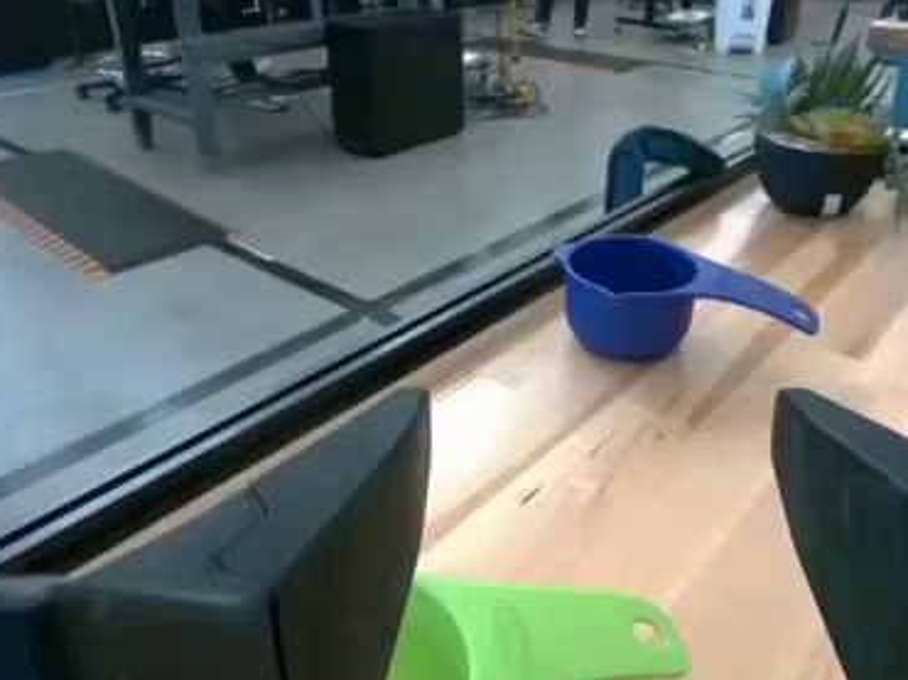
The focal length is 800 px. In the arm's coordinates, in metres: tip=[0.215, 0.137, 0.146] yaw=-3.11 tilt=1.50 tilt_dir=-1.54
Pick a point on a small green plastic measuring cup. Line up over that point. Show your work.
Small green plastic measuring cup: pixel (504, 646)
Where the gripper would land: below the picture
Offset right in the picture: about -0.020 m
Offset up in the picture: about 0.063 m
Picture right, in the arm's axes = (cos(yaw), sin(yaw)) = (cos(-3.11), sin(-3.11)) = (-1.000, -0.032)
Picture up, in the arm's axes = (-sin(yaw), cos(yaw)) = (0.032, -1.000)
Move = offset right * picture right + offset up * picture up = -0.020 * (-1.000, -0.032) + 0.063 * (0.032, -1.000) = (0.022, -0.062) m
New position = tip + move = (0.215, 0.137) + (0.022, -0.062) = (0.237, 0.075) m
Length of the move = sqrt(0.022^2 + (-0.062)^2) = 0.066 m
Lined up already (within 0.02 m)? 0.066 >= 0.02, so no
